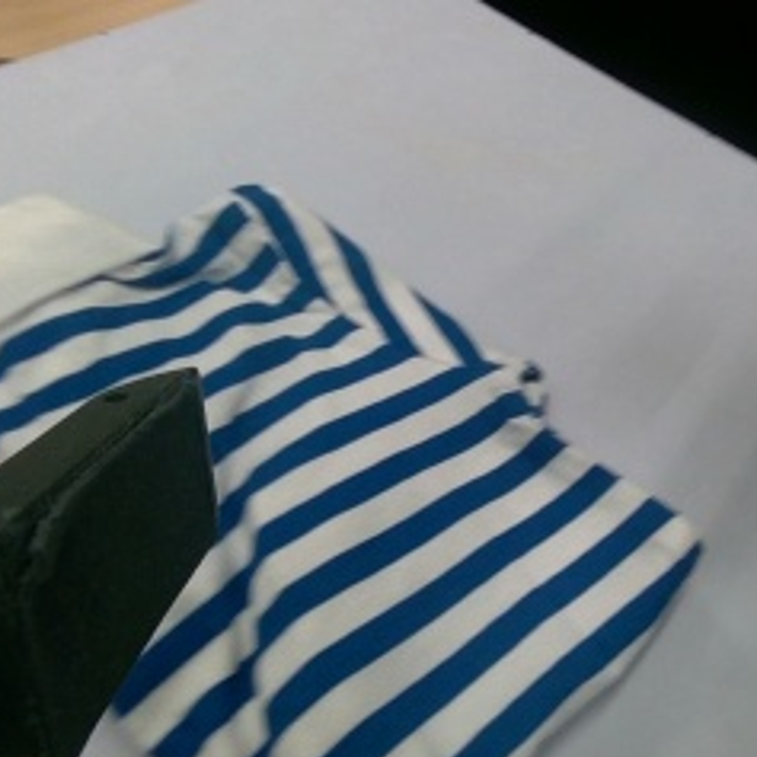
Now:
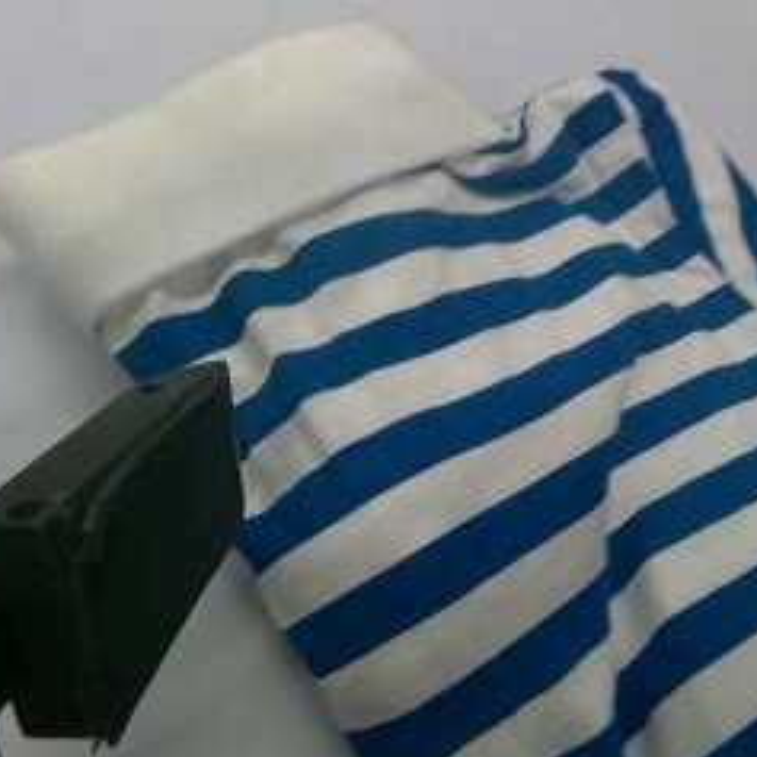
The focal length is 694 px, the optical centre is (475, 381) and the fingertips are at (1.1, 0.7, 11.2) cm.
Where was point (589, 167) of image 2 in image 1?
[234, 255]
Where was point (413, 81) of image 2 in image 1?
[74, 227]
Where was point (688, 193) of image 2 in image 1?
[305, 259]
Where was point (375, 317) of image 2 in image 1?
[49, 382]
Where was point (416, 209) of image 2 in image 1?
[83, 308]
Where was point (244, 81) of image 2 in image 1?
out of view
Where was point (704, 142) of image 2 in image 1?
[314, 222]
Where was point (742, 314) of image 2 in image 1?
[349, 332]
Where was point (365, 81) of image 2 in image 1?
[34, 234]
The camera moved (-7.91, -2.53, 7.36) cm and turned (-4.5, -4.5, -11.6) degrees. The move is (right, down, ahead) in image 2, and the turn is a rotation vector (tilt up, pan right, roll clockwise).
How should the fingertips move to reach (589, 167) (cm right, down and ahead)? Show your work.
Same point in image 1: (234, 255)
Lens distortion: small
Corrected for the turn = (234, 255) rotated by (4.5, 4.5, 11.6) degrees = (324, 161)
Disparity in x = 324 − 589 = -265 px
Pixels from centre = 324 − 475 = -151 px
Depth = (focal length × move right − pixels from centre × move ahead) / disparity = (694 × (-7.91) − (-151) × 7.36) / (-265) = (-5489.54 − (-1111.36)) / (-265) = -4378.18 / (-265) = 16.5 cm
Right of the camera = (x − centre x) × depth / focal length = (589 − 475) × 16.5 / 694 = 2.7 cm
Down from the camera = (y − centre y) × depth / focal length = (167 − 381) × 16.5 / 694 = -5.1 cm
Offset = (right, down, depth) − fingertips = (2.7, -5.1, 16.5) − (1.1, 0.7, 11.2) = (1.6, -5.8, 5.3) cm
Between the fingers? no
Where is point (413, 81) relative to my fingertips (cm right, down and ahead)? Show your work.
Same point in image 1: (74, 227)
Lens distortion: small
Corrected for the turn = (74, 227) rotated by (4.5, 4.5, 11.6) degrees = (178, 105)
Disparity in x = 178 − 413 = -235 px
Pixels from centre = 178 − 475 = -297 px
Depth = (focal length × move right − pixels from centre × move ahead) / disparity = (694 × (-7.91) − (-297) × 7.36) / (-235) = (-5489.54 − (-2185.92)) / (-235) = -3303.62 / (-235) = 14.1 cm
Right of the camera = (x − centre x) × depth / focal length = (413 − 475) × 14.1 / 694 = -1.3 cm
Down from the camera = (y − centre y) × depth / focal length = (81 − 381) × 14.1 / 694 = -6.1 cm
Offset = (right, down, depth) − fingertips = (-1.3, -6.1, 14.1) − (1.1, 0.7, 11.2) = (-2.4, -6.8, 2.9) cm
Between the fingers? no
